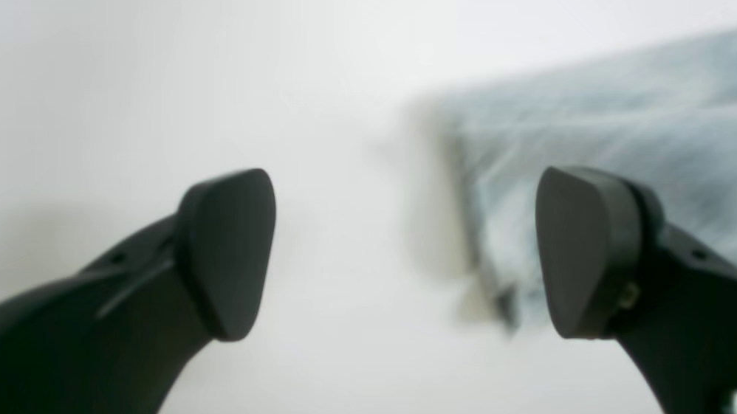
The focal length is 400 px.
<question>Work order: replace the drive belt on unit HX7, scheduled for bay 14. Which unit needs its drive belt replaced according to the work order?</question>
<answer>Unit HX7</answer>
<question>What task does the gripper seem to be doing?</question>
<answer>It seems to be handling or folding a piece of cloth.</answer>
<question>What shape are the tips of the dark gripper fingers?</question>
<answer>The fingertips are rounded at the ends.</answer>
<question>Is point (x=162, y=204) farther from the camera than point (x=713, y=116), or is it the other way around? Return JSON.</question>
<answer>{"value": "point (x=162, y=204)"}</answer>
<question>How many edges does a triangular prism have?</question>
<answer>Nine edges</answer>
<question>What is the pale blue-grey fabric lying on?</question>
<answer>A white surface</answer>
